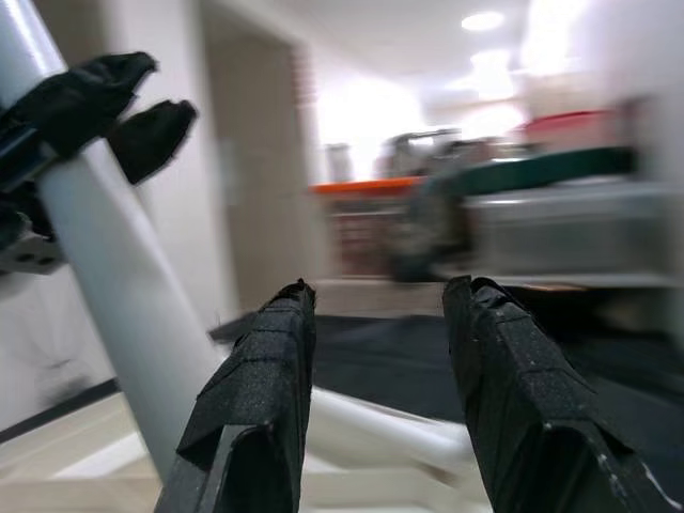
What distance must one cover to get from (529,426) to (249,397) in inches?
1.61

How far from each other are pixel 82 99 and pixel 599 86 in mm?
1001

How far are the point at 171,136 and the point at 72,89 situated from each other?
0.201 ft

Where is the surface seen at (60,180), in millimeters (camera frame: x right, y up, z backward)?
(-120, 30, -182)

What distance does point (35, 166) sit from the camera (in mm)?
183

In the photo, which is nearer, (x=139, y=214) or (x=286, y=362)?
(x=286, y=362)

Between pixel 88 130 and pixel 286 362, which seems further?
pixel 88 130

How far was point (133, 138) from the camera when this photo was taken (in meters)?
0.21

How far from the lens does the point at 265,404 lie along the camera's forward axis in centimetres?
6.2

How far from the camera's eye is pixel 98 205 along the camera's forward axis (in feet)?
0.60

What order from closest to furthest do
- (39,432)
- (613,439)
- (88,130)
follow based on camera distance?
(613,439)
(88,130)
(39,432)

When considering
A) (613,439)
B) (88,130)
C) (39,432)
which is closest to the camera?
(613,439)

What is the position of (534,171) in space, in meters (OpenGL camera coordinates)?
(0.377, 0.154, -0.835)

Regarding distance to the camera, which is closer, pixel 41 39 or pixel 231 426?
pixel 231 426

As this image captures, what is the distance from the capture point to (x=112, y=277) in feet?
0.58

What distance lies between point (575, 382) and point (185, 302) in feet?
0.54

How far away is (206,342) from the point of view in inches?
7.40

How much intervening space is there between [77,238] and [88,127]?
0.05 m

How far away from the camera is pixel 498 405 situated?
0.07 metres

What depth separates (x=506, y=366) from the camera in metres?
0.07

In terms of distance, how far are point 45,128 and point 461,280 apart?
170mm

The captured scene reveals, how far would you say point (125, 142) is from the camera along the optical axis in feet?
0.69

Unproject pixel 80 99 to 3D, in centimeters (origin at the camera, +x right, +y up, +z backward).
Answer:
(-10.3, 5.9, -16.8)
